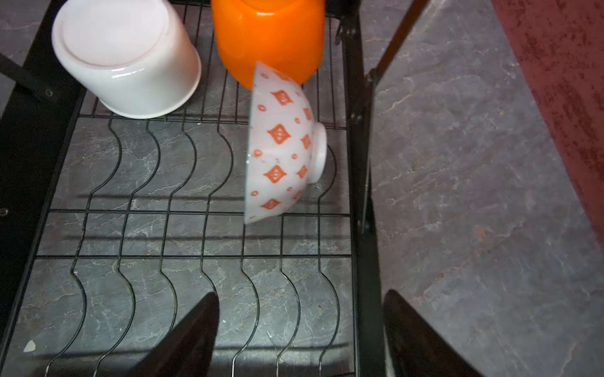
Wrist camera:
i need the depth for the patterned bowl at (x=281, y=147)
In cm, please. Roughly is fine. Answer in JSON. Answer: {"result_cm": 13}
closer one? the spot at (x=380, y=180) / the spot at (x=422, y=41)
Answer in JSON. Answer: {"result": "spot at (x=380, y=180)"}
Find the distance between the spot at (x=400, y=236) and the camera. In cm, please. Roughly is fine. Answer in JSON. Answer: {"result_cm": 23}
how far apart the patterned bowl at (x=281, y=147) and the spot at (x=400, y=236)
In cm, please. Roughly is fine. Answer in JSON. Answer: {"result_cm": 18}
Compute the norm of the vector from the spot at (x=115, y=357) to the spot at (x=380, y=180). In cm, please. Roughly is fine. Answer in JSON. Answer: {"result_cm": 30}
